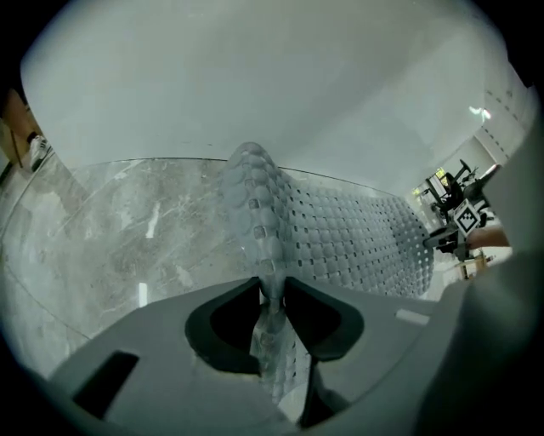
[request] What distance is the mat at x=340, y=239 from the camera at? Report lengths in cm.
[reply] 21.6 cm
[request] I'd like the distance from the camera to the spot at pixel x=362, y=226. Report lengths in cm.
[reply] 25.7 cm
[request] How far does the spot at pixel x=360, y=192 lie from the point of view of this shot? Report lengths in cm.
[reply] 36.4 cm
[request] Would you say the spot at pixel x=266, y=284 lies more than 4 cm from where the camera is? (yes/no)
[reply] Yes
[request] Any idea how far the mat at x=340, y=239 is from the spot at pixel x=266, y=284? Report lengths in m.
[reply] 0.178 m
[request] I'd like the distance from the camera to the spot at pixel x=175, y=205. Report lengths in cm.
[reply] 18.1 cm
